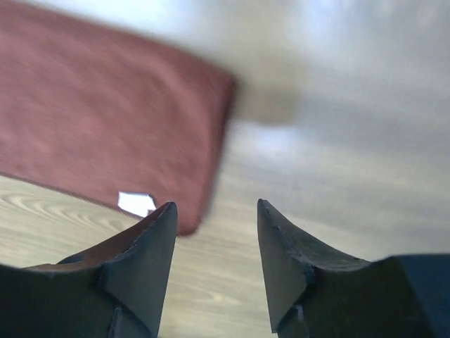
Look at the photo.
The towel at [105, 120] lies to the gripper's left.
